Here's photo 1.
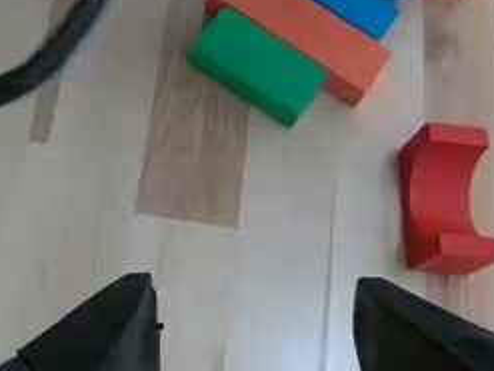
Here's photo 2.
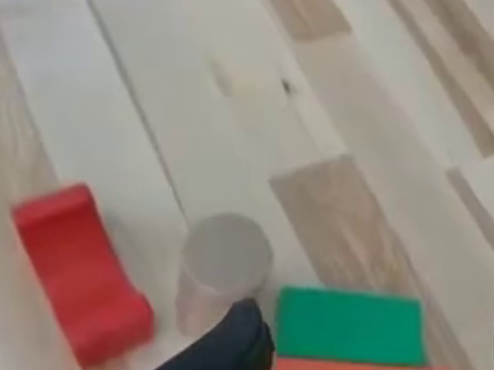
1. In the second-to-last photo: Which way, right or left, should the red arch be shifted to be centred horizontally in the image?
Left
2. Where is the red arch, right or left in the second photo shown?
Left
